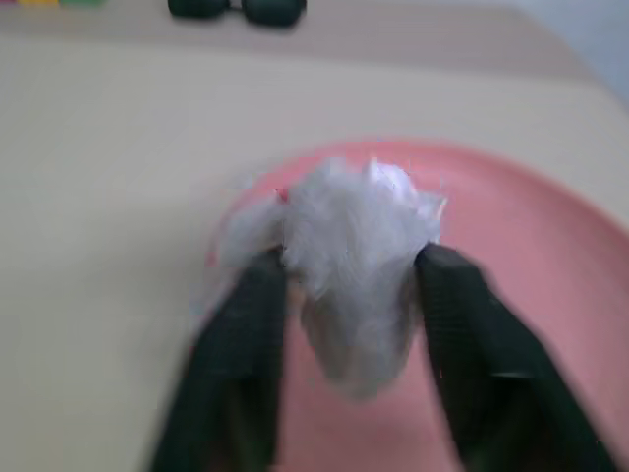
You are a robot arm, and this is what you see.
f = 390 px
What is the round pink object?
It looks like a plate or shallow dish.

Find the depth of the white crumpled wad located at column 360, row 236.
8.5 cm

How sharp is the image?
Blurry and low in detail.

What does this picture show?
Two dark gripper fingers are at a crumpled, whitish, plastic-like wad over a round pink plate on a pale tabletop.

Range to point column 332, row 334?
8.8 cm

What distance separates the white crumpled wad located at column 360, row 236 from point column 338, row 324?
2.0 cm

